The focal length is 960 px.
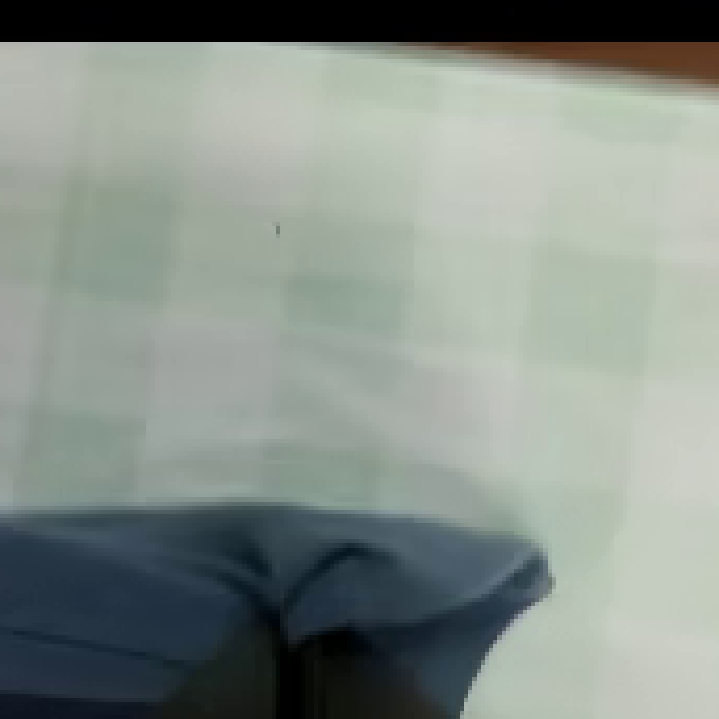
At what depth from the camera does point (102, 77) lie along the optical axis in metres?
0.331

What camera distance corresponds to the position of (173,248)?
0.317 m

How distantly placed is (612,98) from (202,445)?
0.181 metres

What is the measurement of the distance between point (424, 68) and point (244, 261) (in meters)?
0.091

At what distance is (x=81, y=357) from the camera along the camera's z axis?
0.309m

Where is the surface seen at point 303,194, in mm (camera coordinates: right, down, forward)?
(-19, -55, 323)

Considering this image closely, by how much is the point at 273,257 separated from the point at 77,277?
65 mm

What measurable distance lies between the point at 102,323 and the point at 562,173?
160mm

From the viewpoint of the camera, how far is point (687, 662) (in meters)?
0.308

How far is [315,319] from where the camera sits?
318 millimetres

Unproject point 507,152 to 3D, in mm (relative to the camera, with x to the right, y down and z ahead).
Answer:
(49, -69, 332)

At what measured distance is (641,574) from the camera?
31.2cm

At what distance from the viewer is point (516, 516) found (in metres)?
0.313

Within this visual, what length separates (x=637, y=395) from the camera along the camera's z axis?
321 mm

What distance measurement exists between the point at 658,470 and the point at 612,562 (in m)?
0.033

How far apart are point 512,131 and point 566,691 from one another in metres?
0.186

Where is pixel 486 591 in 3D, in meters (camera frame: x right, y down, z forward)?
(0.041, 0.074, 0.306)

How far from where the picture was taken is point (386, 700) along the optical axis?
142 millimetres
